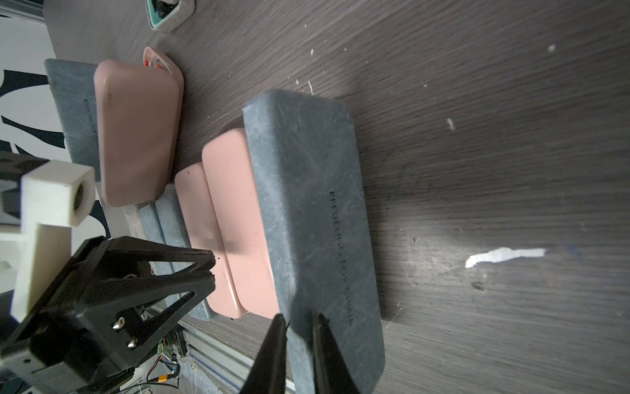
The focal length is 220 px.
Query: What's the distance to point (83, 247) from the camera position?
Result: About 18 cm
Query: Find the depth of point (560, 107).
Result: About 10 cm
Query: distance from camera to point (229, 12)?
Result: About 20 cm
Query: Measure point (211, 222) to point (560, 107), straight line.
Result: About 26 cm
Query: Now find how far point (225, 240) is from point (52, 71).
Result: About 33 cm
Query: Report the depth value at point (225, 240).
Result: About 23 cm
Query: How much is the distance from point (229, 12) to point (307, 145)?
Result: About 18 cm
